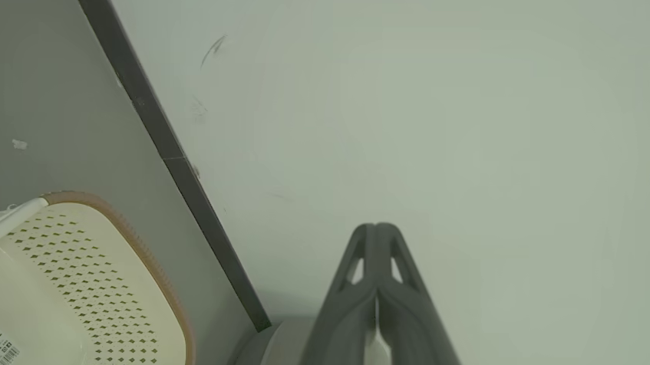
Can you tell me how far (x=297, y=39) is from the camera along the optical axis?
1.627 feet

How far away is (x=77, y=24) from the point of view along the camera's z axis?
53.8cm

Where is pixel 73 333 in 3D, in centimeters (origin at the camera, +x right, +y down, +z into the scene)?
(-30.3, 18.2, 48.7)

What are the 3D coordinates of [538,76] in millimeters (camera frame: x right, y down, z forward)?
(252, -127, 415)

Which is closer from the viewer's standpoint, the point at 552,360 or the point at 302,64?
the point at 302,64

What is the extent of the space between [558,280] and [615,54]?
384 millimetres

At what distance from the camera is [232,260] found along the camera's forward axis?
0.790m

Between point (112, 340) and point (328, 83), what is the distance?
424 mm

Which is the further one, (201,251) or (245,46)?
(201,251)

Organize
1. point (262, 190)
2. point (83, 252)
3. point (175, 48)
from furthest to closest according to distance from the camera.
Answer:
point (262, 190) > point (175, 48) > point (83, 252)

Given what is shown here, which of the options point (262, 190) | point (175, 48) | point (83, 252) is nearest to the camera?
point (83, 252)

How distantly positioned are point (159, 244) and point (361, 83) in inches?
16.56

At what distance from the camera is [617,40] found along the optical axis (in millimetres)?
358

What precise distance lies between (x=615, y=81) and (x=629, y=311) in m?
0.427

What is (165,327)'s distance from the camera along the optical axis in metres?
0.485

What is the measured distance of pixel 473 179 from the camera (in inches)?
21.00

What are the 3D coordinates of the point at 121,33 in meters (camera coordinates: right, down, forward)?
(-0.279, -0.206, 0.552)

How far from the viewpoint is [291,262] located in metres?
0.776

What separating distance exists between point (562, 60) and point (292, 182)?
0.432 meters

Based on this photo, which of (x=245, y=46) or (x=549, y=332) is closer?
(x=245, y=46)

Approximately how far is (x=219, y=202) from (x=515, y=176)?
1.662 feet

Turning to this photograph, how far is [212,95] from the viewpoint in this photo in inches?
22.89

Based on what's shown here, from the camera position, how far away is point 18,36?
1.534ft
